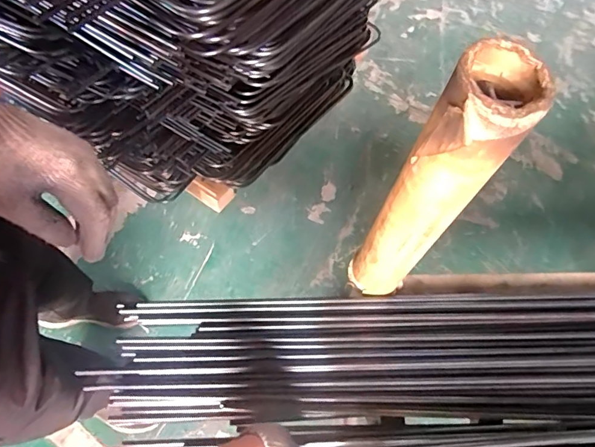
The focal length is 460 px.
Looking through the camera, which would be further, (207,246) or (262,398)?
(207,246)

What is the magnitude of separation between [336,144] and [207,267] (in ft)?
2.204

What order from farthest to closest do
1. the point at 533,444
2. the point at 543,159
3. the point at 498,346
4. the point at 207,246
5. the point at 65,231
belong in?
1. the point at 543,159
2. the point at 207,246
3. the point at 498,346
4. the point at 533,444
5. the point at 65,231

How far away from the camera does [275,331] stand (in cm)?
77.6

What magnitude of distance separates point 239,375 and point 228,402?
42mm

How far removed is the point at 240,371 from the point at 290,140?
2.942ft

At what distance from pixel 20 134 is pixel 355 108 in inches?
61.31

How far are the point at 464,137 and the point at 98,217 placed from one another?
1.077 feet

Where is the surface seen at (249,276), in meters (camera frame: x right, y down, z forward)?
(-0.153, 0.168, 1.481)

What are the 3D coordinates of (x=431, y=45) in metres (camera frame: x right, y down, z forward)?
(0.584, -0.777, 1.975)

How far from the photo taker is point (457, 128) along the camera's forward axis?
1.333 ft

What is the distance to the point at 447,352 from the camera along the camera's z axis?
772 millimetres

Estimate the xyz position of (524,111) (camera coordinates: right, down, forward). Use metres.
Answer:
(0.188, -0.093, 0.372)

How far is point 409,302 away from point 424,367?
113 mm

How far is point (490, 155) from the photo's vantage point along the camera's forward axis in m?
0.420

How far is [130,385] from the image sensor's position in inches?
28.13

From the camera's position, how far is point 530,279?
0.857 m

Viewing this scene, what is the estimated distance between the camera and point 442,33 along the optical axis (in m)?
2.012

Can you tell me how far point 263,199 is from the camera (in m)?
1.606

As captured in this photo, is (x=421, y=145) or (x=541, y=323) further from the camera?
(x=541, y=323)

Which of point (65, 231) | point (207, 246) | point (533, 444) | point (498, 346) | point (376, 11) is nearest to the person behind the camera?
point (65, 231)

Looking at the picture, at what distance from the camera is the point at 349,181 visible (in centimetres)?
163.7

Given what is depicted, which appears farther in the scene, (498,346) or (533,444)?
(498,346)
